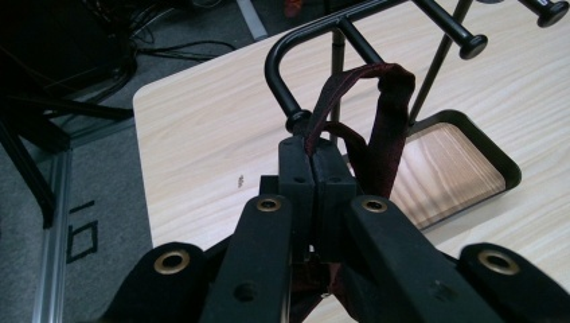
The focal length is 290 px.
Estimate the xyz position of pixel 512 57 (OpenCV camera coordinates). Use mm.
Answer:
(288, -132, 366)

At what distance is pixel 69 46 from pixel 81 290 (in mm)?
949

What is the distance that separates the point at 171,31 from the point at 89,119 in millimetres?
611

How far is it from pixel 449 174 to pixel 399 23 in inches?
9.97

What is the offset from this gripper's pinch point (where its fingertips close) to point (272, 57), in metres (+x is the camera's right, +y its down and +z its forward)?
(-0.016, -0.055, 0.037)

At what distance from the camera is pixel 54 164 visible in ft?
3.932

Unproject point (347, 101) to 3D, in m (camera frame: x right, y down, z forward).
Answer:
(0.079, -0.076, 0.368)

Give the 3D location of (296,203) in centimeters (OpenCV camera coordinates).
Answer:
(0.3, 1.2, 8.6)

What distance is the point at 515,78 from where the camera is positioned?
34.9 centimetres

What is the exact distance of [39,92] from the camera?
1155 mm

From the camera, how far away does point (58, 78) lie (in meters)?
1.240

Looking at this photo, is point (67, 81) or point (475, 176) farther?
point (67, 81)

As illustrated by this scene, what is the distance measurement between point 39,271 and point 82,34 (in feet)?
3.014

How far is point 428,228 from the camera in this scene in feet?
0.905

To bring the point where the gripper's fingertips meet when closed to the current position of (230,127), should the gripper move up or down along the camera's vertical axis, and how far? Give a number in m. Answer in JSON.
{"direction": "up", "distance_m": 0.046}

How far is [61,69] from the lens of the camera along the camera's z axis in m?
1.222

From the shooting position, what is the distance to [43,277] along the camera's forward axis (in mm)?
965

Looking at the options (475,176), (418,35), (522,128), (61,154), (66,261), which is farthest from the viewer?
(61,154)

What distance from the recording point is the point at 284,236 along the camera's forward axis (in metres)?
0.065

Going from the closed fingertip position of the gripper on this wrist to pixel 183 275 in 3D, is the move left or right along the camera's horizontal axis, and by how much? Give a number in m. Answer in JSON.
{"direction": "left", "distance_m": 0.030}

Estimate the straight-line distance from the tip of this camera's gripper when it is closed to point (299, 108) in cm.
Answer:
2.6

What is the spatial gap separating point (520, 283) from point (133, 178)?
1.224m

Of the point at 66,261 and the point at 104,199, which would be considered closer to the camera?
the point at 66,261

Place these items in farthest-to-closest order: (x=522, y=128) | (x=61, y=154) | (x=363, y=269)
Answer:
(x=61, y=154) → (x=522, y=128) → (x=363, y=269)

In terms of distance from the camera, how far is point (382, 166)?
0.126 m

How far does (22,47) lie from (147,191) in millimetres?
1197

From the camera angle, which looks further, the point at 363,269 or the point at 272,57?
the point at 272,57
